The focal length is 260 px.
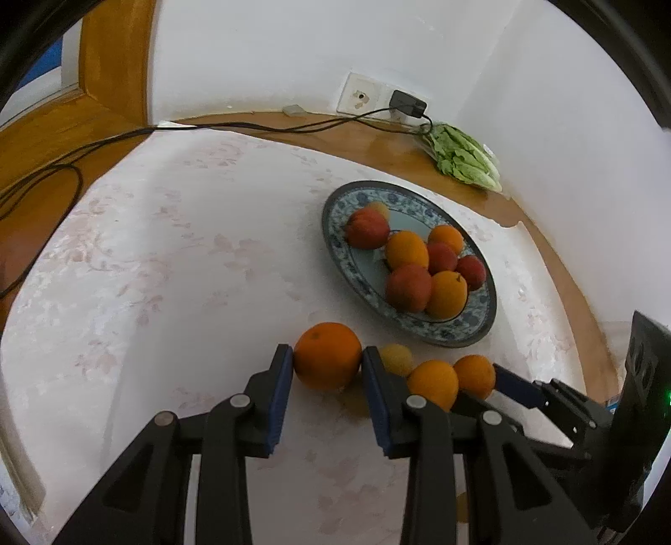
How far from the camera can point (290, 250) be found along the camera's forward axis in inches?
7.17

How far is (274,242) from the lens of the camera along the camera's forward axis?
7.17 inches

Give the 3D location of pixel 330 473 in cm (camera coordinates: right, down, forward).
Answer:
(0.3, 9.7, 10.8)

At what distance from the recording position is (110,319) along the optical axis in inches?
4.42

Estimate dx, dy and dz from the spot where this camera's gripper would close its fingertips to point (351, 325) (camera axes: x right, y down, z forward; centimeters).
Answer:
(1.7, -1.0, 3.2)

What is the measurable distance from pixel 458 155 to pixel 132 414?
21.54 inches

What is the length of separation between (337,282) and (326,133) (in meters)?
0.284

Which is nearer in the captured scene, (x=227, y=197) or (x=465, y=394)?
(x=465, y=394)

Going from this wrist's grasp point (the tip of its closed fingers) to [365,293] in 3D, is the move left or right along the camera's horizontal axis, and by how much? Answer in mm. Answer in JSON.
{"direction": "right", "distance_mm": 26}

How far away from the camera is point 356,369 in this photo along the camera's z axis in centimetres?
12.1

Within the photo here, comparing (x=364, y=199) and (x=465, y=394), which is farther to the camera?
(x=364, y=199)

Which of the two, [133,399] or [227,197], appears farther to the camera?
[227,197]

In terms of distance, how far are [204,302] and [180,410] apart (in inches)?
2.53

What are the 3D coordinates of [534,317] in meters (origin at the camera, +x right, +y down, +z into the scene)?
(0.260, 0.038, 0.239)

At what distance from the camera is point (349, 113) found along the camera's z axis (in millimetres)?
417

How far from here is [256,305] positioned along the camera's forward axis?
15.0cm

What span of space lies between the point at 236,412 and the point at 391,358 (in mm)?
93

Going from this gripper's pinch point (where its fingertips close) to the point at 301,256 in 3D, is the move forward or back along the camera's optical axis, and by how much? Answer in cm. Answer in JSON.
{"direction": "forward", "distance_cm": 5.2}

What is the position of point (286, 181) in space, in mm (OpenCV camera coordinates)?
(-37, -101, 232)

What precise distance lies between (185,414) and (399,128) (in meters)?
0.601

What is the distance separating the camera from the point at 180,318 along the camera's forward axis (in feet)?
0.425

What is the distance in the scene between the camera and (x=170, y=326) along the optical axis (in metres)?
0.125

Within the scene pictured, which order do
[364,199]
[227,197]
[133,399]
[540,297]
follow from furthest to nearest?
[540,297] > [364,199] > [227,197] > [133,399]

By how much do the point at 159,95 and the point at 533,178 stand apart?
31.26 inches

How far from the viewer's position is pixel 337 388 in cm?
11.9

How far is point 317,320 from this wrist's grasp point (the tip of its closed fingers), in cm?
3.0

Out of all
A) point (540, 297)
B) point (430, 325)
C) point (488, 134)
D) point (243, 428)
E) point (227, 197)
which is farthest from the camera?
point (488, 134)
